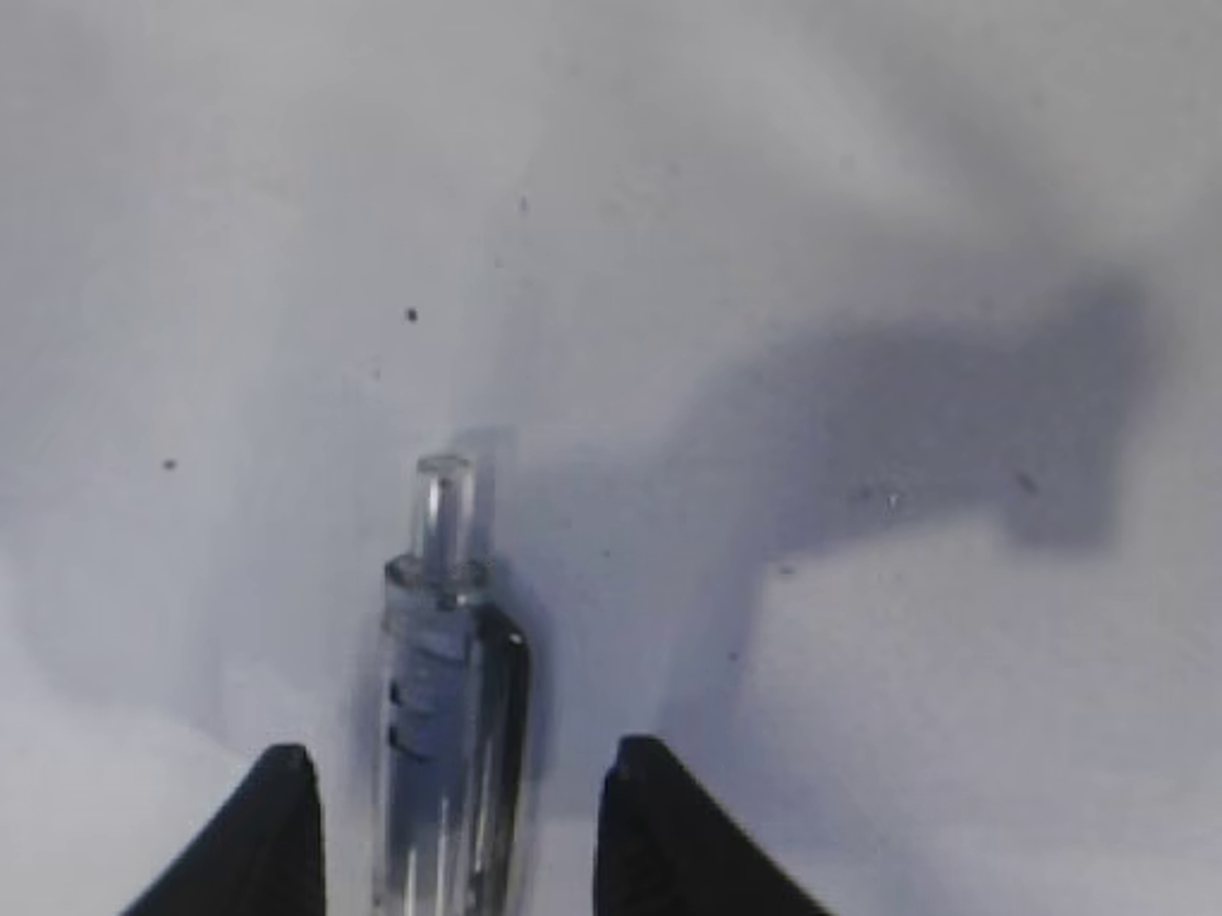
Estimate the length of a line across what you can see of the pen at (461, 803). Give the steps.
Actual span ≈ 1.5 cm
Edges: (377, 799), (518, 806)
Span in the image = √((518 − 377)² + (806 − 799)²) = 141 px
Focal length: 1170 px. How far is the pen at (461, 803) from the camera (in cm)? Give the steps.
Distance = focal length × actual span ÷ span in the image = 1170 × 1.5 ÷ 141 = 12.4 cm
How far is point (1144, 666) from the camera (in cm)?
12.3
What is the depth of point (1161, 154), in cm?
10.9
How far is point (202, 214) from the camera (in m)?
0.12
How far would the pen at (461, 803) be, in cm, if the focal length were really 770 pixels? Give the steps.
Distance = focal length × actual span ÷ span in the image = 770 × 1.5 ÷ 141 = 8.2 cm
